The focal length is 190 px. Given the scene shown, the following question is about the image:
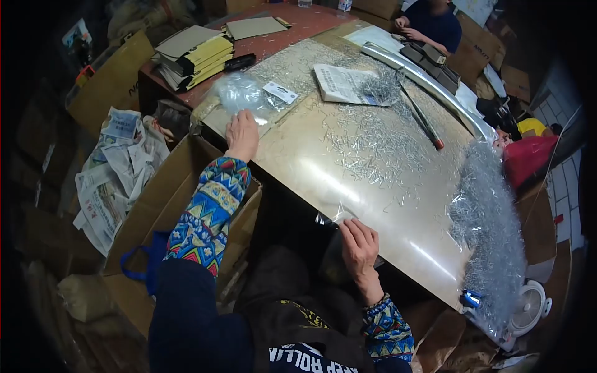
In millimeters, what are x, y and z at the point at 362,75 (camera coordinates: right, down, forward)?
(224, -419, 573)

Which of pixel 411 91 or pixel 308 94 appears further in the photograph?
pixel 411 91

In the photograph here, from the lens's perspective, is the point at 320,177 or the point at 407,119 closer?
the point at 320,177

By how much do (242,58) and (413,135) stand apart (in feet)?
2.105

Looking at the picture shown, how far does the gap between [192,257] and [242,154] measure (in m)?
0.231

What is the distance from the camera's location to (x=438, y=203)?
1.462 feet

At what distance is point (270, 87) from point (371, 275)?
1.861 ft

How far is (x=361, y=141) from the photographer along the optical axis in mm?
486

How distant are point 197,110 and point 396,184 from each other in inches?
23.17

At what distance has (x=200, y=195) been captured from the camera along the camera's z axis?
0.308m

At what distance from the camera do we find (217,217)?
0.987ft

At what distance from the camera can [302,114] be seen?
1.644 feet

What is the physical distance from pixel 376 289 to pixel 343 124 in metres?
0.431

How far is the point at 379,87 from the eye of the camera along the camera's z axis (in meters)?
0.514

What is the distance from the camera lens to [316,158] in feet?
1.510

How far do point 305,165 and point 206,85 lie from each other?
1.526 ft

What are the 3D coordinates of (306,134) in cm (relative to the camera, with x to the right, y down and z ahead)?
(1.4, -14.8, 47.9)

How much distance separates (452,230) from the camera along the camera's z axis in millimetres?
421

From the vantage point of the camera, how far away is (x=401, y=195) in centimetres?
44.6

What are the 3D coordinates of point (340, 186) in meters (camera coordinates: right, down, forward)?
(0.091, -0.012, 0.441)

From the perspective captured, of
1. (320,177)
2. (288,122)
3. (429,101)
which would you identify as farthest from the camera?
(429,101)

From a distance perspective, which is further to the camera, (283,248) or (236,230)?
(283,248)

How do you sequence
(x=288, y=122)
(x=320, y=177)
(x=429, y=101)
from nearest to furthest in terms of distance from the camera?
(x=320, y=177) < (x=288, y=122) < (x=429, y=101)
